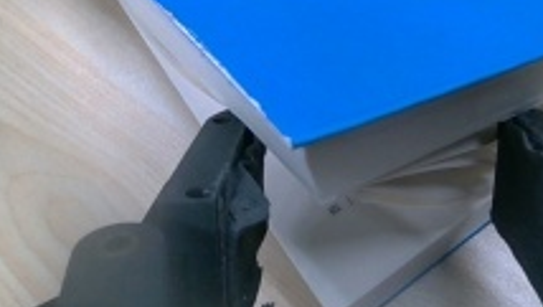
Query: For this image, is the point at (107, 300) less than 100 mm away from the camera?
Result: Yes
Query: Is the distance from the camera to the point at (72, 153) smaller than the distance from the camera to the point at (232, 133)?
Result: No
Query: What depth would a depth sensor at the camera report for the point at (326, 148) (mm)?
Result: Seen from the camera, the point at (326, 148) lies at a depth of 69 mm.
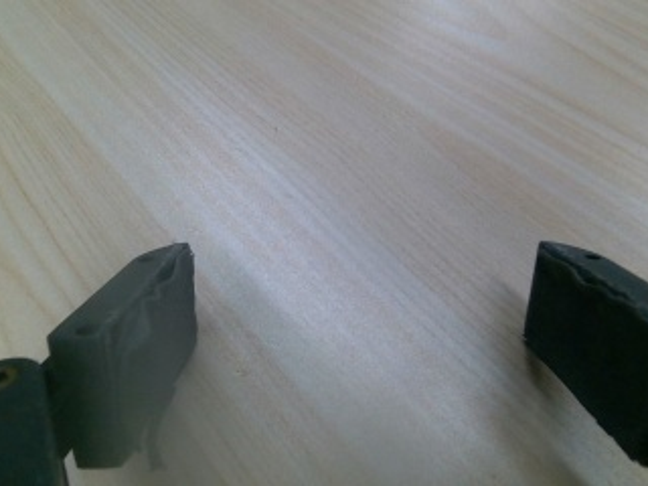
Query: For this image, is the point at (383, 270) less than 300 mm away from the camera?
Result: Yes
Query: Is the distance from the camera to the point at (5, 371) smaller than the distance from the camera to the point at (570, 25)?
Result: Yes
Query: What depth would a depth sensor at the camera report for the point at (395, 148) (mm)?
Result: Seen from the camera, the point at (395, 148) lies at a depth of 131 mm.
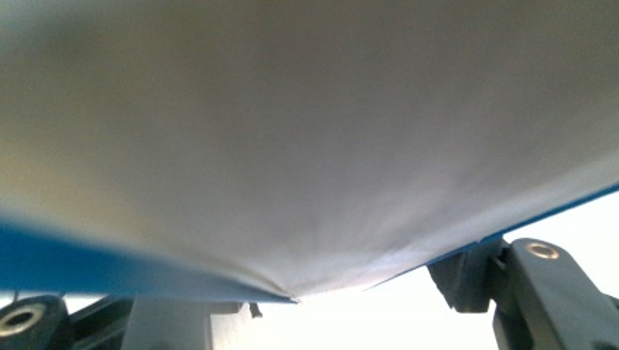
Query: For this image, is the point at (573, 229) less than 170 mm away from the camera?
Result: No
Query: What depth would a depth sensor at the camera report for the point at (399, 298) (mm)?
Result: Seen from the camera, the point at (399, 298) lies at a depth of 219 mm.
